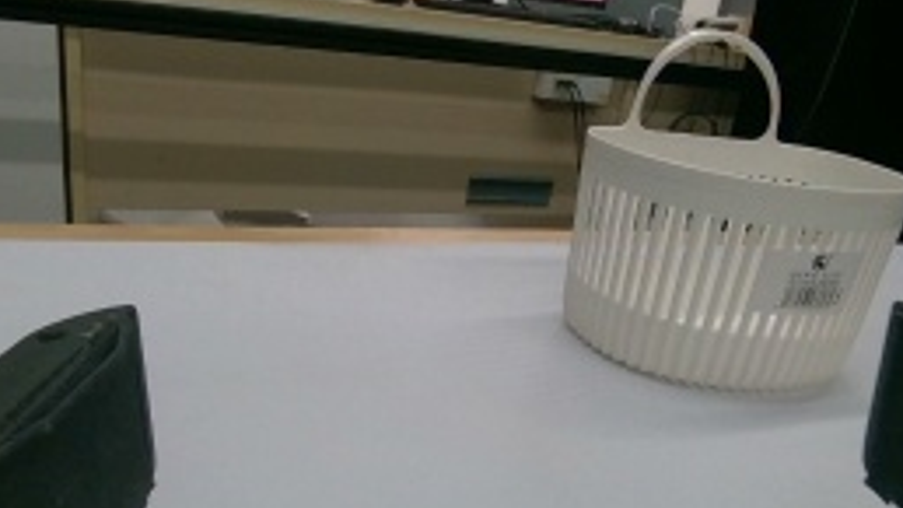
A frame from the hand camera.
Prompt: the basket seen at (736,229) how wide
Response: approximately 14.4 centimeters

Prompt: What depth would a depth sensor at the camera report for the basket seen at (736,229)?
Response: approximately 32.2 centimeters

